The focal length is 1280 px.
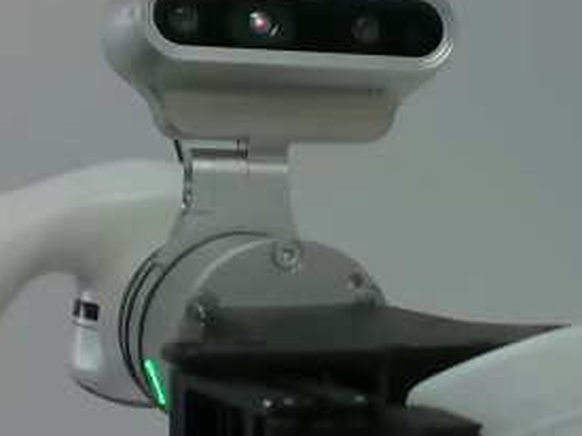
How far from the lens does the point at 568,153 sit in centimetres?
81.7

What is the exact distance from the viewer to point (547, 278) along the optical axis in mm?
825

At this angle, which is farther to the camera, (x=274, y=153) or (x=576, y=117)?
(x=576, y=117)

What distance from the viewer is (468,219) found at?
812 millimetres

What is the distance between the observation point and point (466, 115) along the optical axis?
31.65 inches

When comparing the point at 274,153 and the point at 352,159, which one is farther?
the point at 352,159

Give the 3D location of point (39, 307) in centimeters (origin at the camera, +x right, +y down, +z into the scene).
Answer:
(-14.8, 5.3, 77.5)

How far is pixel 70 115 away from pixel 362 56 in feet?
1.51

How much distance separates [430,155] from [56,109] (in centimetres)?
23.0

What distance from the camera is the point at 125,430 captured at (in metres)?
0.79

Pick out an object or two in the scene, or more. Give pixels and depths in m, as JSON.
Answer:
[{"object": "cap", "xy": [538, 396], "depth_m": 0.227}]

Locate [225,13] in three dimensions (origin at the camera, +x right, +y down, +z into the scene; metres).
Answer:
(-0.016, -0.051, 0.321)

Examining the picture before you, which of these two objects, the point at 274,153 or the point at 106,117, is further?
the point at 106,117

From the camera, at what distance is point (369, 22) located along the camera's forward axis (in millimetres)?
331

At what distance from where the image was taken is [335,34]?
328 mm

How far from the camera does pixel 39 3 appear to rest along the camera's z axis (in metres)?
0.76

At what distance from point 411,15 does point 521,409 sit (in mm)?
137

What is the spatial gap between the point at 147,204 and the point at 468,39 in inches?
16.08
